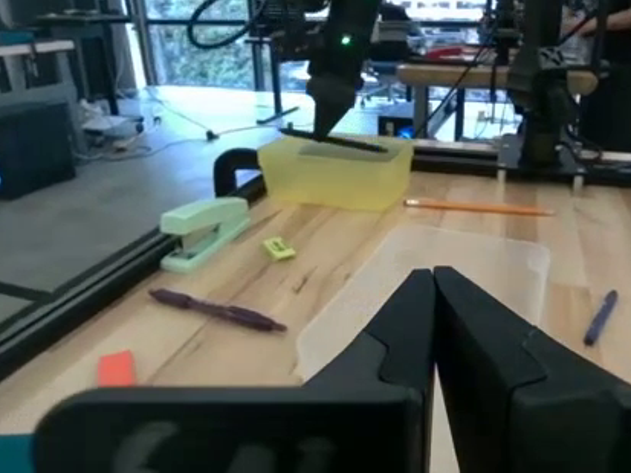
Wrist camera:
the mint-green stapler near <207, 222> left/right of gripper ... left
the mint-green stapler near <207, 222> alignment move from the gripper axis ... left: 19.1 centimetres / down: 13.3 centimetres
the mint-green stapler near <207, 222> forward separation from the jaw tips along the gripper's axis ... 36.7 centimetres
